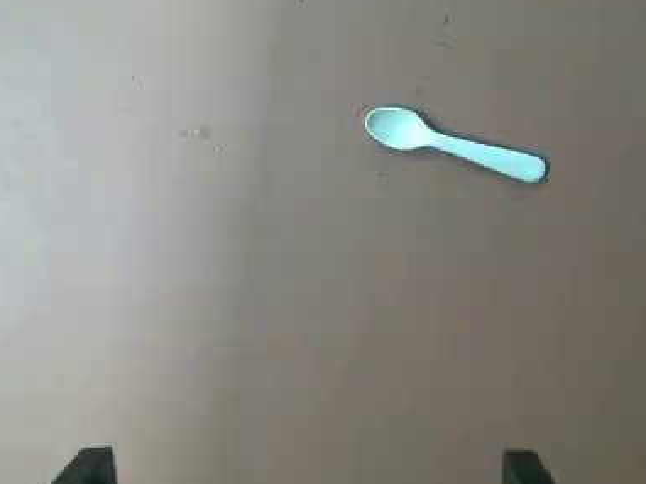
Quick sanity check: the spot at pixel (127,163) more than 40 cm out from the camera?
Yes.

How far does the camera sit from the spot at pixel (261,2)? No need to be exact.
53 cm.

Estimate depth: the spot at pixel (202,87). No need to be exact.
55 cm.

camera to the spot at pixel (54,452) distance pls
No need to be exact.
64 cm.

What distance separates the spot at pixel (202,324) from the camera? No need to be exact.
60 cm.

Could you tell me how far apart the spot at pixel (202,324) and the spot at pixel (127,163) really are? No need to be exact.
16 cm.

